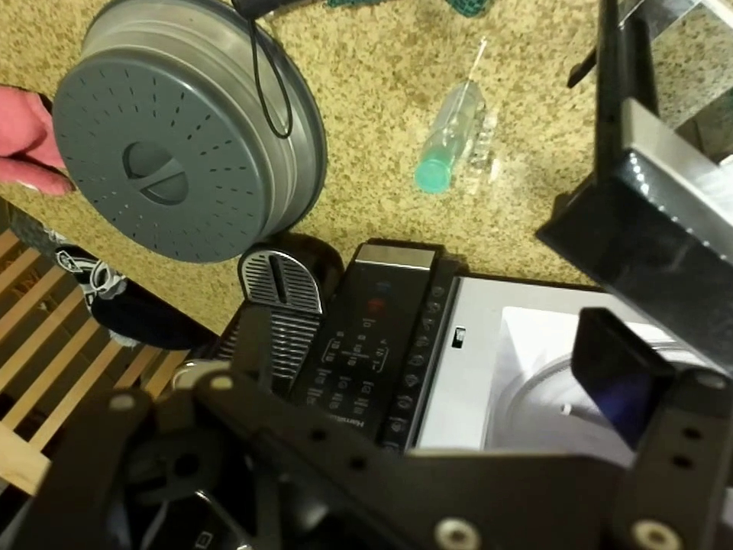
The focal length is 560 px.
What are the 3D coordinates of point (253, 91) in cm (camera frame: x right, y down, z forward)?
(-9.1, -14.8, 44.4)

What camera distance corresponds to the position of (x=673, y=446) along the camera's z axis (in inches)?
3.68

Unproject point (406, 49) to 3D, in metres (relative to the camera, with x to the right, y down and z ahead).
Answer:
(0.030, -0.173, 0.434)

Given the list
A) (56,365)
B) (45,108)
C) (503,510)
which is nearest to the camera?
(503,510)

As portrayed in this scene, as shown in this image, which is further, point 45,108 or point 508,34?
point 45,108

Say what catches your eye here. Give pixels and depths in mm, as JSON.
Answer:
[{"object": "grey vented cover", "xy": [189, 146], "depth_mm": 450}, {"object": "door", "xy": [692, 252], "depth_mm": 149}, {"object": "teal-capped bottle", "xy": [444, 146], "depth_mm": 374}]

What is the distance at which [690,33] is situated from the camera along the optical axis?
0.38 m

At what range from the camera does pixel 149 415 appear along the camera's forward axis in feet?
0.34

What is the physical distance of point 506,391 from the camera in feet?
1.87

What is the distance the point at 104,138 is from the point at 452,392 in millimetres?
364

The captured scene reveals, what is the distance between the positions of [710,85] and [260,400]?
0.41 meters

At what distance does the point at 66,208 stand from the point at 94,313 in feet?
1.31

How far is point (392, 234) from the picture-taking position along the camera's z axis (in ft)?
1.83

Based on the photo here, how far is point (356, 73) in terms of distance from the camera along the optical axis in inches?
18.04

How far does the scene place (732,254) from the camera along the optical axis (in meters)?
0.15

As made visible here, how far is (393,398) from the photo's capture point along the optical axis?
0.41 meters

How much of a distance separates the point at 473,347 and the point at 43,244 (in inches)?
37.76

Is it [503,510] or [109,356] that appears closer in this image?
[503,510]
